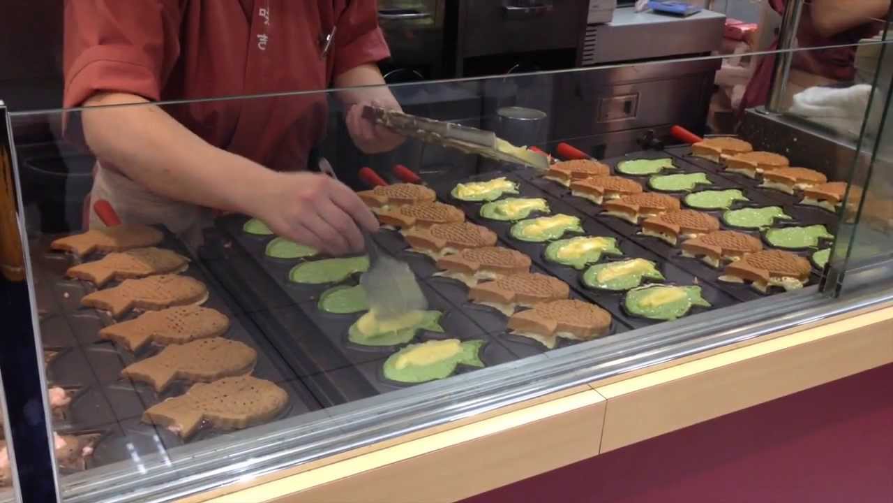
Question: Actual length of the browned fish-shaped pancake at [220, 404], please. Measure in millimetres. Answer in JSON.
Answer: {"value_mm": 135}

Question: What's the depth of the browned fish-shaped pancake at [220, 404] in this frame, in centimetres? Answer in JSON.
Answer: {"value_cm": 119.2}

